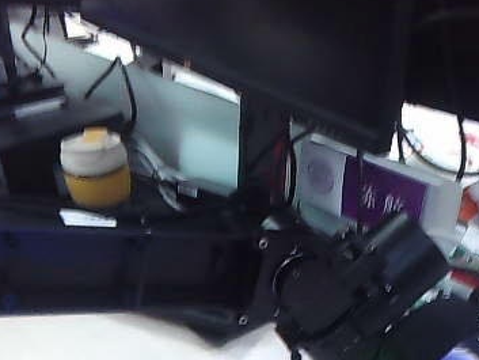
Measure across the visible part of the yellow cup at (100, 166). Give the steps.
Real span ≈ 8.0 cm
Edge pixels: (65, 176), (126, 160)
Span in the image = √((126 - 65)² + (176 - 160)²) = 63 px
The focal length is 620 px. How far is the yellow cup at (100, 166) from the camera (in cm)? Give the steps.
Depth = focal length · real span / span in the image = 620 · 8.0 / 63 = 78.7 cm
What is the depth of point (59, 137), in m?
0.85
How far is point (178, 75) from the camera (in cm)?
97.7
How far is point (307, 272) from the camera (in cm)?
36.5
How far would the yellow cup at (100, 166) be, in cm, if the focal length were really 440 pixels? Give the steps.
Depth = focal length · real span / span in the image = 440 · 8.0 / 63 = 55.9 cm
